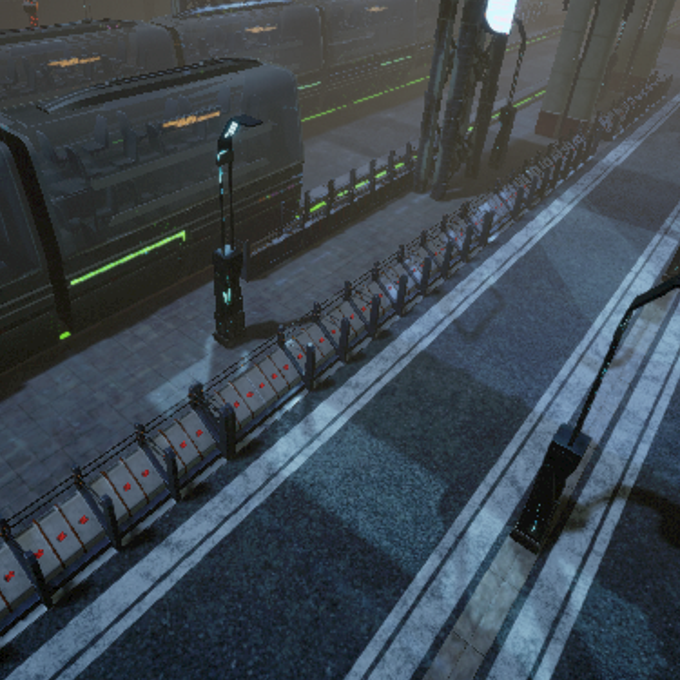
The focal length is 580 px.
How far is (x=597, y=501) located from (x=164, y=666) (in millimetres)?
7912

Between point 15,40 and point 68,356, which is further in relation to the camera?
point 15,40

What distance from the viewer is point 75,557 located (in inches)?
377

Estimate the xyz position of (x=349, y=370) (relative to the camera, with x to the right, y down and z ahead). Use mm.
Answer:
(181, 614, 13606)

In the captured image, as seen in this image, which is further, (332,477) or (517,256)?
(517,256)

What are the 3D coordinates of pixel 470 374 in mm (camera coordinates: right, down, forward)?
(3002, 695, 13843)

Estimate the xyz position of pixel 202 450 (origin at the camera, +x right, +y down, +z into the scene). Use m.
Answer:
(-2.60, 1.98, 11.17)

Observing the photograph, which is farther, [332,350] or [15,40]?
[15,40]

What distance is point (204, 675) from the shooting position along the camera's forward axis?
345 inches

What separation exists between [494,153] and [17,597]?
21.0 metres

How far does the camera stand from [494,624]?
31.7 ft

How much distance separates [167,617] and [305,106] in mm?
22923

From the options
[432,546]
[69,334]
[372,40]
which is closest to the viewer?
[432,546]

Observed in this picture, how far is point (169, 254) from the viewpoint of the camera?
1472cm

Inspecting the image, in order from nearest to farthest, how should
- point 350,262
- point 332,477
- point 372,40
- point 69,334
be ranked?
point 332,477 → point 69,334 → point 350,262 → point 372,40

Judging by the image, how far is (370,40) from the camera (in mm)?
31861

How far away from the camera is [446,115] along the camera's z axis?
735 inches

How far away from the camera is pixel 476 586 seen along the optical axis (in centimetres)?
1011

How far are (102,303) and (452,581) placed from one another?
968 cm

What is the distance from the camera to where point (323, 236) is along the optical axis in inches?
708

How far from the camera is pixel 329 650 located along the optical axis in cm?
918

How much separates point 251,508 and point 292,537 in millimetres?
919

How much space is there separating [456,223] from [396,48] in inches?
741
